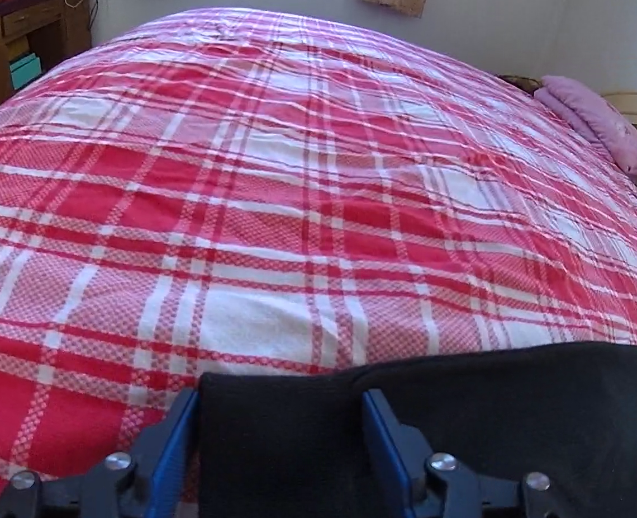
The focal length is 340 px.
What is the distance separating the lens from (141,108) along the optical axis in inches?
8.94

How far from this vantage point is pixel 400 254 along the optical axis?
190 millimetres

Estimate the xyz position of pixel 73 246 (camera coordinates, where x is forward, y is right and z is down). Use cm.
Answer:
(12.9, -11.2, -1.0)

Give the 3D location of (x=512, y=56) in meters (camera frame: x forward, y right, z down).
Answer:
(1.593, 1.219, -1.282)

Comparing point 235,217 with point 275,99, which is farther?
point 275,99

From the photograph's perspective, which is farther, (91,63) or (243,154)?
(91,63)

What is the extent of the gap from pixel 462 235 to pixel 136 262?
199 mm

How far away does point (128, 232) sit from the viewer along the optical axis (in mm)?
146

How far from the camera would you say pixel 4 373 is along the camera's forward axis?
79mm

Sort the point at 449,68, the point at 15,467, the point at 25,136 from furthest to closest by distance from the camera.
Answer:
the point at 449,68 → the point at 25,136 → the point at 15,467

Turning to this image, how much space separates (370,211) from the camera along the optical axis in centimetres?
21.1

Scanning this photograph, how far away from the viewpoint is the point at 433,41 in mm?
1618

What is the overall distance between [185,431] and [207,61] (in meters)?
0.39

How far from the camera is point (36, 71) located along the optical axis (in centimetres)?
112.6

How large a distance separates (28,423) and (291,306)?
0.374 feet

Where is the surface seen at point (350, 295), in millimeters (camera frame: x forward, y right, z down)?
(156, 15, 17)

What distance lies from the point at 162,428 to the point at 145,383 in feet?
0.09

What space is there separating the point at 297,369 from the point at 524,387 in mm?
114

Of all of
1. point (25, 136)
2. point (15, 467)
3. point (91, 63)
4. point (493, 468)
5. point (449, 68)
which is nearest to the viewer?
point (15, 467)

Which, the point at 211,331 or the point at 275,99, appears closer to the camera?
the point at 211,331

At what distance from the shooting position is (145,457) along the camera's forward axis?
0.213 feet

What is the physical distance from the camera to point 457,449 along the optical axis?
0.11m

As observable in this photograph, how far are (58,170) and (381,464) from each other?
0.22 metres
